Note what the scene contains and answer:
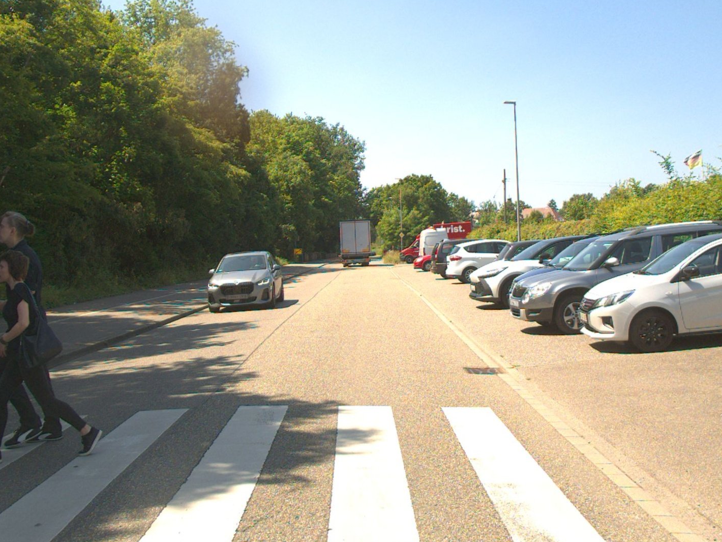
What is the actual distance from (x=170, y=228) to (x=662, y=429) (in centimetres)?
3611

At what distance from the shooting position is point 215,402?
857 centimetres

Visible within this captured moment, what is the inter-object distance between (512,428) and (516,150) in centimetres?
3654

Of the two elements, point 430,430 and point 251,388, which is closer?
point 430,430

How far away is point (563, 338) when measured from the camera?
1347 centimetres

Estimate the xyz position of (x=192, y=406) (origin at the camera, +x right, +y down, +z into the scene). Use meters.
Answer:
(-1.73, 1.32, 8.45)

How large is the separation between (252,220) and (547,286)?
52900mm

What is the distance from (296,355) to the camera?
12264mm

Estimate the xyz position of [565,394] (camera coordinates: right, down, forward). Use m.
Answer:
(2.21, 1.27, 8.88)

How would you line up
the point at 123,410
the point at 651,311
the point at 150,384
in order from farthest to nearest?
the point at 651,311 → the point at 150,384 → the point at 123,410

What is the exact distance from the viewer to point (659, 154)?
25.5 metres

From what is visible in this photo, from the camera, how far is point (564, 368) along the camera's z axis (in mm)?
10495

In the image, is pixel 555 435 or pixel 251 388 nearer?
pixel 555 435

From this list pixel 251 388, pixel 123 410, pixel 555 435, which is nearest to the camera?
pixel 555 435

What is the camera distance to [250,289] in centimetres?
2261

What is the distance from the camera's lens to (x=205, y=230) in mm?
50267

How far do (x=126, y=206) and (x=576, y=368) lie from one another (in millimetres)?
27765

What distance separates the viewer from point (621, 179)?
30.2 m

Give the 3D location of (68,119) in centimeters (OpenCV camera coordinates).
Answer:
(-1260, -621, 3545)

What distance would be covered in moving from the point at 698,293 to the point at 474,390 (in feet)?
13.3

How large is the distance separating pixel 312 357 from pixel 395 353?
1295 millimetres

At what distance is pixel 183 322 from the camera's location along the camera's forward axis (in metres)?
20.0

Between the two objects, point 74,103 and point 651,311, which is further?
point 74,103
